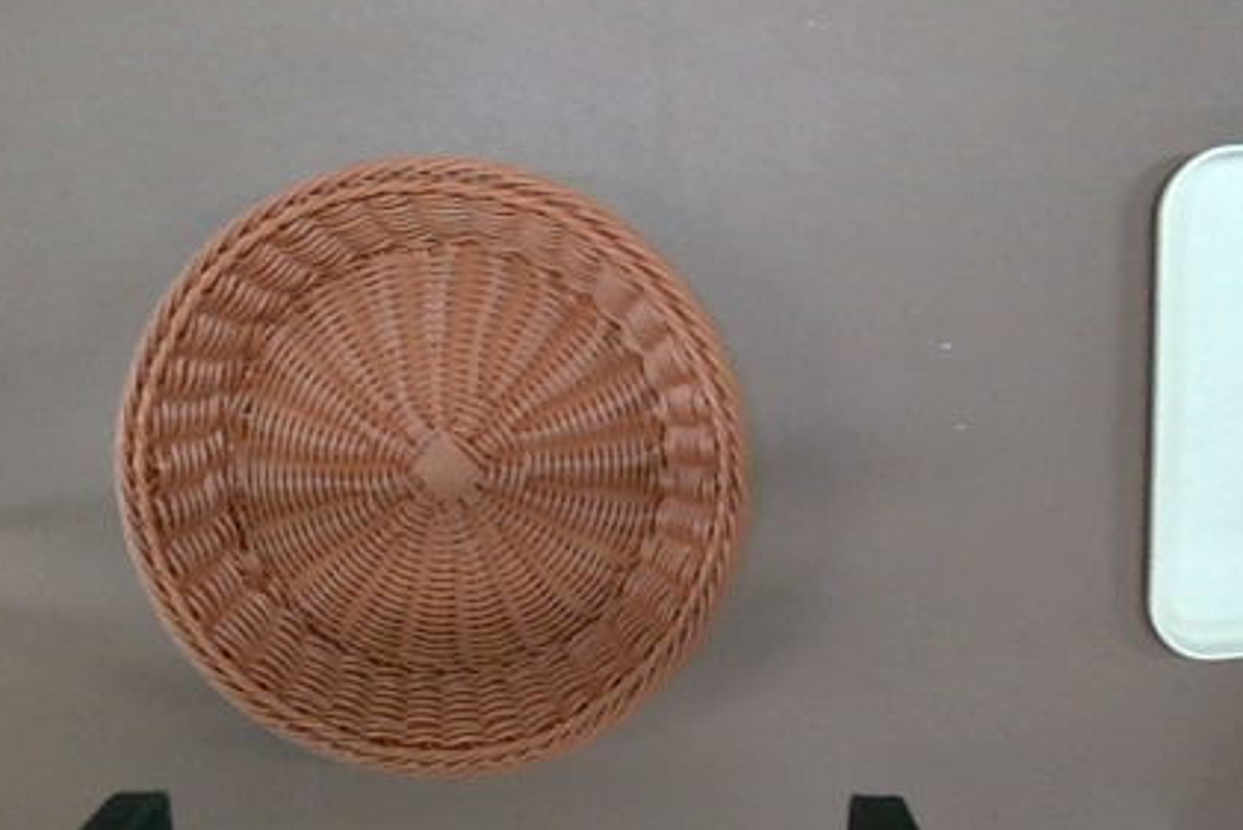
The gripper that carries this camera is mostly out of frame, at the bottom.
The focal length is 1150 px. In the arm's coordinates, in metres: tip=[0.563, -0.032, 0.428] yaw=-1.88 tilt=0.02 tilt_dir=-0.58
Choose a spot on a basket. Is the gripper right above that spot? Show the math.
Basket: pixel (435, 459)
Spot straight below the gripper: (571, 428)
Error right in the picture ≈ -0.068 m
Error up in the picture ≈ -0.014 m
Picture right, in the arm's axes = (cos(yaw), sin(yaw)) = (cos(-1.88), sin(-1.88)) = (-0.304, -0.953)
Picture up, in the arm's axes = (-sin(yaw), cos(yaw)) = (0.953, -0.304)
Move = error right × picture right + error up × picture up = -0.068 × (-0.304, -0.953) + (-0.014) × (0.953, -0.304) = (0.007, 0.069) m
Target = tip + move = (0.563, -0.032) + (0.007, 0.069) = (0.570, 0.037) m
Distance to move = √(0.007² + 0.069²) = 0.069 m
Lined up (within 0.02 m)? 0.069 ≥ 0.02, so no
